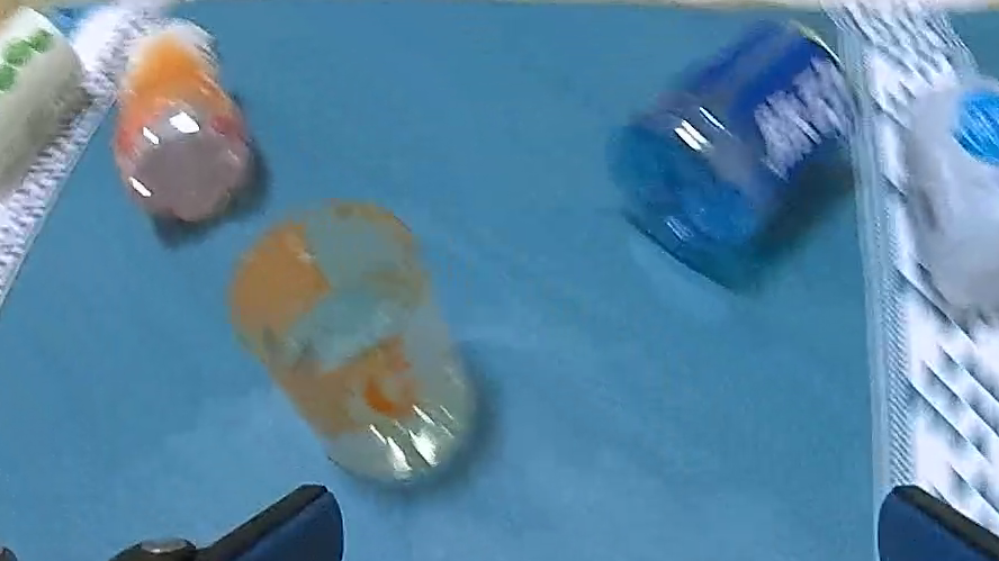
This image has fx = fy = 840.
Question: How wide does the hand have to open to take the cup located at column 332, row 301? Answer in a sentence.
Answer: The physical width of the cup located at column 332, row 301 comes out to 0.053 m.

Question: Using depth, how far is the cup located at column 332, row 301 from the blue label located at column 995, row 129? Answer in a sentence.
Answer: The cup located at column 332, row 301 and the blue label located at column 995, row 129 sit about 0.241 m from each other.

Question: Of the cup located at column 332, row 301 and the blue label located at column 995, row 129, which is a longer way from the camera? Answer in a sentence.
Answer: Comparing the cup located at column 332, row 301 with the blue label located at column 995, row 129, the object at greater depth is the blue label.

